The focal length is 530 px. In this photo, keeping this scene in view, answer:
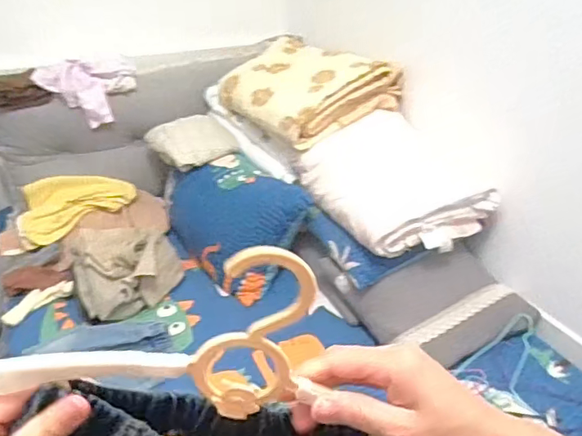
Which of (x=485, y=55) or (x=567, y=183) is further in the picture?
(x=485, y=55)

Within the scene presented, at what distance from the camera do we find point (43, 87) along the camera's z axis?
1.56m

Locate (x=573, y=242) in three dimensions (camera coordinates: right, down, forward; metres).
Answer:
(0.663, 0.058, 1.246)

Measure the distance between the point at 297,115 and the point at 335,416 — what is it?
3.736 feet

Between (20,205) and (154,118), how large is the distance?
0.54 meters

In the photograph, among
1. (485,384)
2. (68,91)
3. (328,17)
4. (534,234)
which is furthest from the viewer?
(328,17)

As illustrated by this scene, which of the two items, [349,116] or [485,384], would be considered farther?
[349,116]

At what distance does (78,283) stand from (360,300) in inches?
28.52

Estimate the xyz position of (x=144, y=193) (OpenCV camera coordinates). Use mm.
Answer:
(-478, -81, 1707)

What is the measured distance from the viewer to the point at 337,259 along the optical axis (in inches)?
52.62

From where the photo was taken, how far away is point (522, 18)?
1.26 metres

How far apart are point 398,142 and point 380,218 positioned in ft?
0.89

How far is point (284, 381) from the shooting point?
0.30 m

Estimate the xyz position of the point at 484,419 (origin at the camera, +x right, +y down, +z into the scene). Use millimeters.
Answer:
(107, 111, 292)

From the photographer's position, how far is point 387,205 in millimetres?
1374

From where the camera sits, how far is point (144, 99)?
66.99 inches

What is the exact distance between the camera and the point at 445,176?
146.1cm

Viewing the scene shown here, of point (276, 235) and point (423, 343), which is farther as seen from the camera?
point (276, 235)

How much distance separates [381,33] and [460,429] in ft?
5.15

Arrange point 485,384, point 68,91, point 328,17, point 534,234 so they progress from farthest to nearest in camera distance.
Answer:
point 328,17 → point 68,91 → point 534,234 → point 485,384

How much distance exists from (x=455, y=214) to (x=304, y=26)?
1044 mm

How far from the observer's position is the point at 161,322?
1311mm

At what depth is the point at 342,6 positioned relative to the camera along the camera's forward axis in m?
1.78
